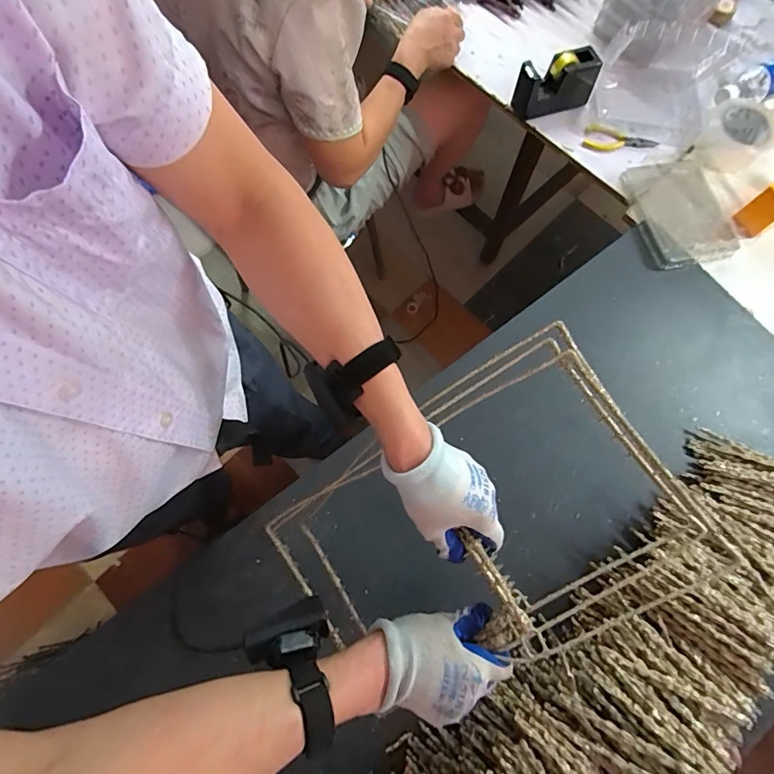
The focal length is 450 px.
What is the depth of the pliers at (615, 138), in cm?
79.5
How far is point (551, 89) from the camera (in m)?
0.750
